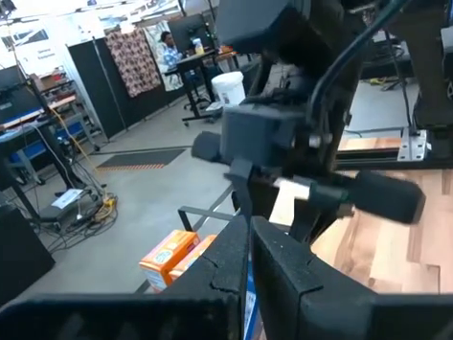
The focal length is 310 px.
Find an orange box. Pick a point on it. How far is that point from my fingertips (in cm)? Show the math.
Where the fingertips would meet: at (248, 229), depth ≈ 11.0 cm
Orange box: at (180, 242), depth ≈ 40.2 cm
Forward = object depth - fingertip depth = 40.2 - 11.0 = 29.2 cm
Right of the fingertips ≈ -6.1 cm
Down from the fingertips ≈ 6.8 cm
Distance = √(forward² + right² + down²) = √(29.2² + (-6.1)² + 6.8²) = 30.6 cm
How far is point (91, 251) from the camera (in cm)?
249.2
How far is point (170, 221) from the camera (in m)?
2.527
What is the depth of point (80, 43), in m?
4.936
